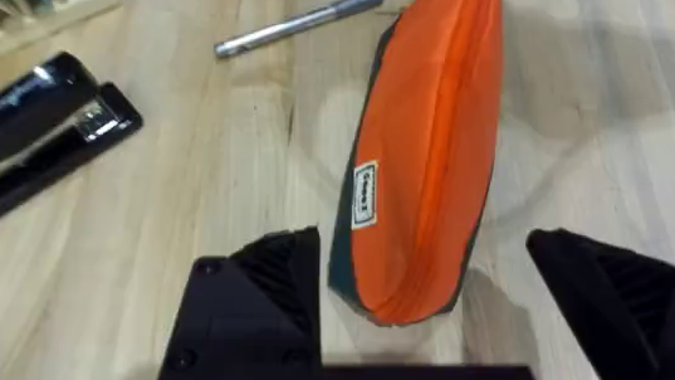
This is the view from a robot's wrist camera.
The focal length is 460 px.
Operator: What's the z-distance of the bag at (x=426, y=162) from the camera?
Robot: About 214 mm
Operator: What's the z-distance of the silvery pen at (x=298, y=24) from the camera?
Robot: About 355 mm
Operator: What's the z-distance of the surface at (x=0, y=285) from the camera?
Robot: About 268 mm
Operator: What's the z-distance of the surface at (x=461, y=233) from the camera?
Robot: About 250 mm
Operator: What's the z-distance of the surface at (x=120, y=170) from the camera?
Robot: About 304 mm
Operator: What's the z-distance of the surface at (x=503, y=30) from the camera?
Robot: About 373 mm
